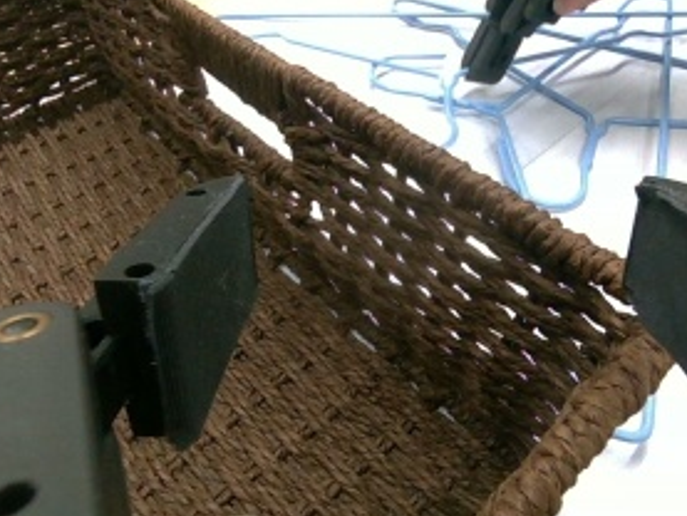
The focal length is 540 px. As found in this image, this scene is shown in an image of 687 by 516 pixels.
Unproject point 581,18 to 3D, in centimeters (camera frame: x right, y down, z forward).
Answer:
(19.7, -19.9, 42.4)

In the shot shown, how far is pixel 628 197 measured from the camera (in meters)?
0.291

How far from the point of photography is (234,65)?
0.215m

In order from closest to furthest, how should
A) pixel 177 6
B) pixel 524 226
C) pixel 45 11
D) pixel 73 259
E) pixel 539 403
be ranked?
pixel 524 226
pixel 539 403
pixel 177 6
pixel 73 259
pixel 45 11

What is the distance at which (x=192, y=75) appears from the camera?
0.853ft

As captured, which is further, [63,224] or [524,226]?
[63,224]

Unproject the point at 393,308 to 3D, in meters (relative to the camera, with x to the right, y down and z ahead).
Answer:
(0.019, 0.019, 0.203)

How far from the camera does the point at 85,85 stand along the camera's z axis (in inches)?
14.76

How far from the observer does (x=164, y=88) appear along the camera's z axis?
0.291 metres

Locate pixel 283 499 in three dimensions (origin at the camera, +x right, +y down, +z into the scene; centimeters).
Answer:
(-2.1, 8.9, 20.2)

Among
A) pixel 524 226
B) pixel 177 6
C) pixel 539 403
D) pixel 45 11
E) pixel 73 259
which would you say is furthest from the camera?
pixel 45 11

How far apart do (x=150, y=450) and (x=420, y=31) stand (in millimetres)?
357

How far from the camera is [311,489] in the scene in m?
0.203

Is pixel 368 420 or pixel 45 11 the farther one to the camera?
pixel 45 11

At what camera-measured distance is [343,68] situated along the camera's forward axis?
39.5cm

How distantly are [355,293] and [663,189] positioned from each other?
0.148 metres

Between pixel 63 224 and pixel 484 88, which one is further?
pixel 484 88

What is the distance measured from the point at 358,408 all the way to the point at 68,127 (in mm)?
267

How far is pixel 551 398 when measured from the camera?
0.152 m

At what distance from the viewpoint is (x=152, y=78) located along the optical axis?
11.83 inches

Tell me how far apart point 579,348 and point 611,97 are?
0.931 ft

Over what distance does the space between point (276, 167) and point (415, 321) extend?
0.092 meters

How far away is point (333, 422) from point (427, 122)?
0.209 metres
